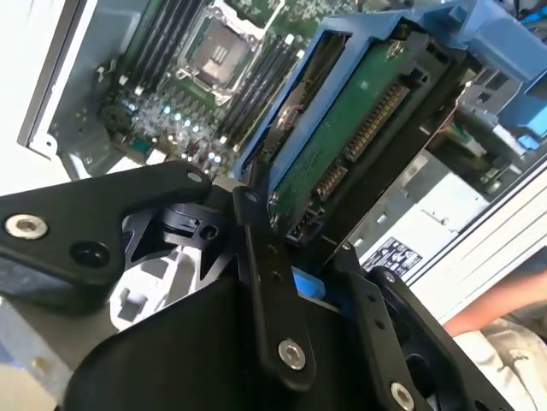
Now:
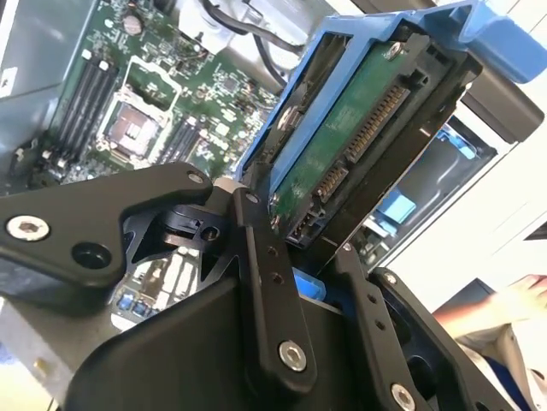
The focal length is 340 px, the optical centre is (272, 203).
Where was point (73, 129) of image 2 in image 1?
[153, 52]
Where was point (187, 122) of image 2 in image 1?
[279, 44]
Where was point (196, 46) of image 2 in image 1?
out of view
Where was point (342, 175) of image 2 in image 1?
moved
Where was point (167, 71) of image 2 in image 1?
out of view
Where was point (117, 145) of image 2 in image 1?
[200, 71]
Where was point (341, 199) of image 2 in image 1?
moved
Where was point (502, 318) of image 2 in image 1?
out of view
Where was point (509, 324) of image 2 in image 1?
out of view
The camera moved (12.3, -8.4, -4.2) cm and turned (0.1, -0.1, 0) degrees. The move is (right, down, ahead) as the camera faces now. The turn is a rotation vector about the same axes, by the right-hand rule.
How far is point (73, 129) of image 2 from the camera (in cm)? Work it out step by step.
In image 1: (153, 52)
Lens distortion: small
With the camera's turn undone = (153, 52) rotated by (-0.1, 0.1, 0) degrees = (154, 53)
Shift in x = 154 − 73 = 81 px
Pixels from centre = 154 − 272 = -118 px
Depth = (focal length × move right − pixels from centre × move ahead) / shift = (340 × 12.3 − (-118) × (-4.2)) / 81 = (4182 − 495.6) / 81 = 3686.4 / 81 = 45.5 cm
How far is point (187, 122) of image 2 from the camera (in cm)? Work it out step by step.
In image 1: (279, 44)
Lens distortion: small
With the camera's turn undone = (279, 44) rotated by (-0.1, 0.1, 0) degrees = (280, 45)
Shift in x = 280 − 187 = 93 px
Pixels from centre = 280 − 272 = 8 px
Depth = (focal length × move right − pixels from centre × move ahead) / shift = (340 × 12.3 − 8 × (-4.2)) / 93 = (4182 − (-33.6)) / 93 = 4215.6 / 93 = 45.3 cm
